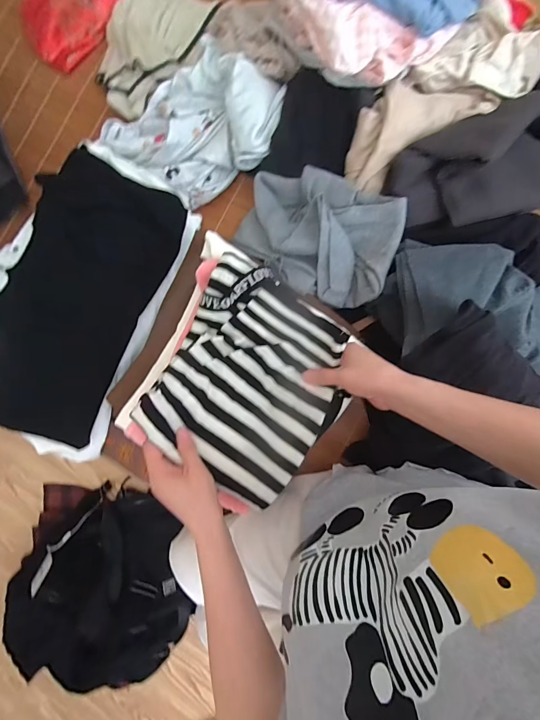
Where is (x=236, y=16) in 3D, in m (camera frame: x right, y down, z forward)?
(-0.054, -0.555, 0.575)

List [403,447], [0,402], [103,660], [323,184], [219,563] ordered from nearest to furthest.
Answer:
[219,563]
[403,447]
[323,184]
[0,402]
[103,660]

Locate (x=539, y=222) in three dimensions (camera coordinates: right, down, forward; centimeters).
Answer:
(38.9, -19.8, 51.4)

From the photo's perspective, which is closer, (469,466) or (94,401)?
(469,466)

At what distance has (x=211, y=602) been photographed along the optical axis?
37.6 cm

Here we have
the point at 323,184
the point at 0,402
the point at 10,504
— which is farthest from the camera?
the point at 10,504

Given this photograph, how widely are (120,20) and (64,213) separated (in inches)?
16.10

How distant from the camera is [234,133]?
0.59 metres

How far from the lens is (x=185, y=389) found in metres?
0.46

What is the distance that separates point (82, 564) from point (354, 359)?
0.94 meters

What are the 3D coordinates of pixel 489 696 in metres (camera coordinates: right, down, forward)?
(0.111, 0.170, 0.180)

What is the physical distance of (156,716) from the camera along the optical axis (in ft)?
3.32

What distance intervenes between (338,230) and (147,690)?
131.9 centimetres

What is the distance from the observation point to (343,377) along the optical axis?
1.441 ft

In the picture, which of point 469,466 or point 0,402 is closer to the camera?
point 469,466

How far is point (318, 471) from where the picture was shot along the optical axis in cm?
61.8

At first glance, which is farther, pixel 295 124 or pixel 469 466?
pixel 295 124

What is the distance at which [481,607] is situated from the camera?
214mm

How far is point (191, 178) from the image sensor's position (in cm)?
64.6

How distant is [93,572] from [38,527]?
0.985ft

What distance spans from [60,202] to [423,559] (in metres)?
0.74

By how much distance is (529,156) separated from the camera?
0.51 m

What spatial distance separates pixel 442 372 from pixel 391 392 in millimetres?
124
